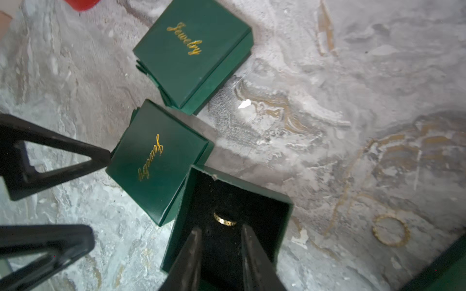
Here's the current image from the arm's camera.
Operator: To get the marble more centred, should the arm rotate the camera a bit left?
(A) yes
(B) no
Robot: B
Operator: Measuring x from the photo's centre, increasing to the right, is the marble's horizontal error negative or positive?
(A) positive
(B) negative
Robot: A
